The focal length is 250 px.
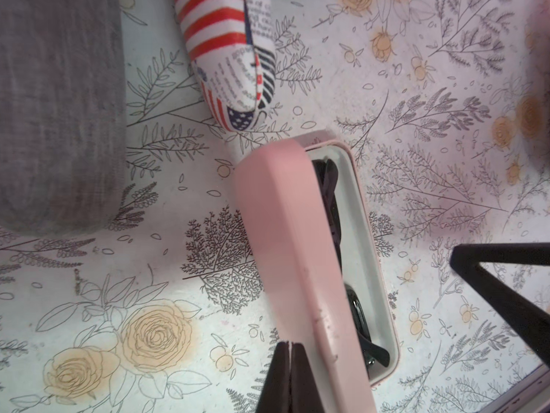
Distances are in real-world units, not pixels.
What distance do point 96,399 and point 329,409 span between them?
0.150 m

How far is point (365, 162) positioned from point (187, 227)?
5.06 inches

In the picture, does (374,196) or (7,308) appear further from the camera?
(374,196)

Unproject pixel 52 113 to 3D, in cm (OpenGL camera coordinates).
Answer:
(-7.4, 2.9, -9.1)

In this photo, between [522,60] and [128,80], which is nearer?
[128,80]

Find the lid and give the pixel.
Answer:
(288, 232)

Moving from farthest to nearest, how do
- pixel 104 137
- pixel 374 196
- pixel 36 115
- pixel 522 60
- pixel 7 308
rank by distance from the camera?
pixel 522 60, pixel 374 196, pixel 7 308, pixel 104 137, pixel 36 115

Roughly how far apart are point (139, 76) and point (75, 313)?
0.125 m

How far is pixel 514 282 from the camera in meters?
0.218

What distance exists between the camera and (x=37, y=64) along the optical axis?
0.090 metres

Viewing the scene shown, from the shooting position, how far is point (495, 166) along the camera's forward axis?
0.208 meters

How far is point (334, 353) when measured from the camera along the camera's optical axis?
0.257 feet

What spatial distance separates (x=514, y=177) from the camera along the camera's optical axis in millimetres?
213

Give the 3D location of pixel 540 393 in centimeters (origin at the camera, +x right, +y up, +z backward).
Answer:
(28.4, -18.5, -23.2)

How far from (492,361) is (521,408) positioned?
0.230ft

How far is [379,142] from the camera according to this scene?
180mm

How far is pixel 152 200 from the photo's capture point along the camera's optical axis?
14.8 centimetres

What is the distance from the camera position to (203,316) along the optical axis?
0.510ft
